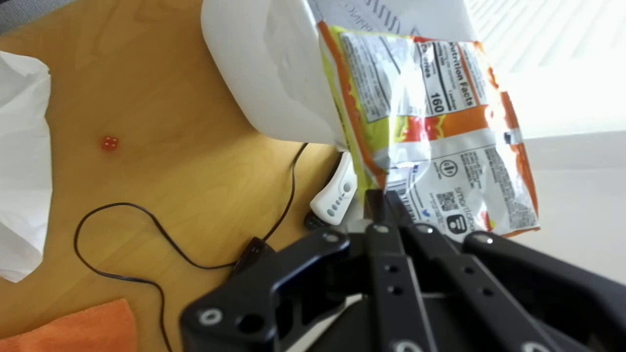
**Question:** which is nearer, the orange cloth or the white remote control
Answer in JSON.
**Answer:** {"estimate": "orange cloth"}

